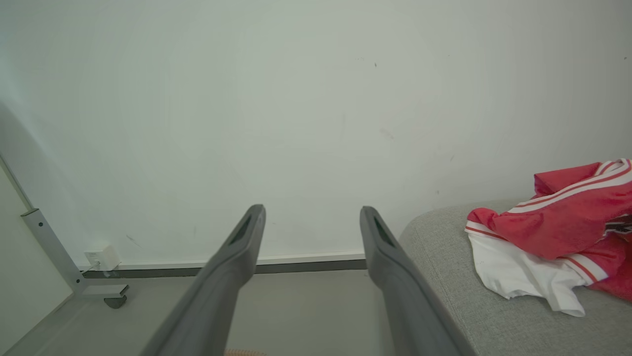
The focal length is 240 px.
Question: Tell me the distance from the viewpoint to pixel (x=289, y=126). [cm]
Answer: 63.0 cm

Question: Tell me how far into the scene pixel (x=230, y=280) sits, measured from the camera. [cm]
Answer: 7.5 cm

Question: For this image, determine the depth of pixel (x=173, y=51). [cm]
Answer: 58.0 cm

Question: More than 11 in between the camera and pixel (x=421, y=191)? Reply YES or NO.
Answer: YES

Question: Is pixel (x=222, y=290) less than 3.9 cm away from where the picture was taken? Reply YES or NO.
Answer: NO

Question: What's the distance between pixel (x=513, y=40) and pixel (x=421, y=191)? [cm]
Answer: 38.8 cm

